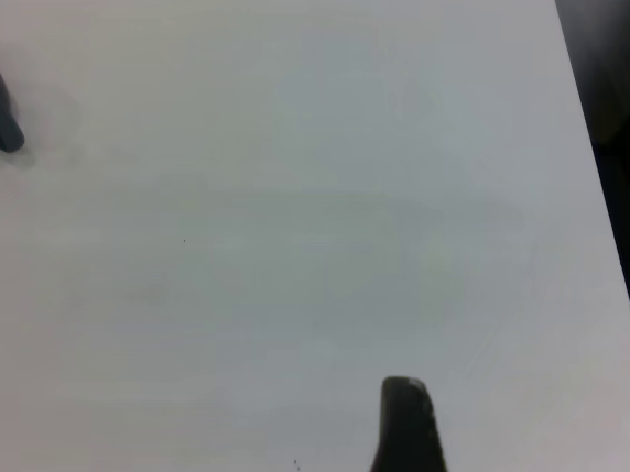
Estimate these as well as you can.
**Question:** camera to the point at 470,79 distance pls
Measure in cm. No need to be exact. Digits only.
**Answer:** 61

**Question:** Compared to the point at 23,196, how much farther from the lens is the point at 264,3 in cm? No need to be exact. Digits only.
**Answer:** 12

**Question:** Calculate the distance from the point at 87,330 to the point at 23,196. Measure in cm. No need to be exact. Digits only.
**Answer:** 13

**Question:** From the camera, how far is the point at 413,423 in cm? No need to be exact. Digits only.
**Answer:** 11

